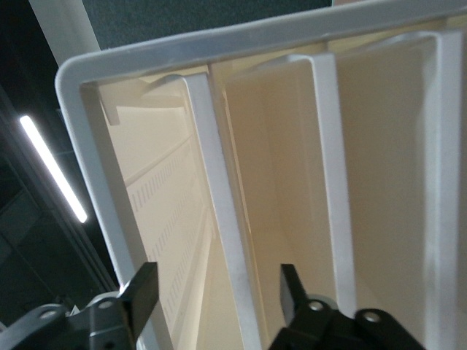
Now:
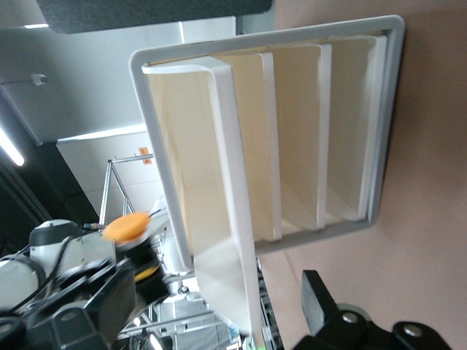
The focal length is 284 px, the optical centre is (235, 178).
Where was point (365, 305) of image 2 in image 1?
out of view
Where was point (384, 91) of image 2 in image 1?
out of view
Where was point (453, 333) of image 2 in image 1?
out of view
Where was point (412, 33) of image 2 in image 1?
out of view
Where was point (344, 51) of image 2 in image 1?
out of view
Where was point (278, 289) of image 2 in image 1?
out of view
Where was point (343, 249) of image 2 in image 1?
out of view
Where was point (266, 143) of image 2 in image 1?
[327, 228]
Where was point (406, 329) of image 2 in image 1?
on the gripper
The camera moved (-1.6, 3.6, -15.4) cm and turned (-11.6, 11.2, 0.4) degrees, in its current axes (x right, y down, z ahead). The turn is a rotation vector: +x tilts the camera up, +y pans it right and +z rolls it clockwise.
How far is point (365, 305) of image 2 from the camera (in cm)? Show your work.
In image 1: out of view, so can't triangulate
Depth by eye: about 49.1 cm
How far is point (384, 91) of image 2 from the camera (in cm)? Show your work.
In image 1: out of view, so can't triangulate
Depth by eye: about 33.3 cm
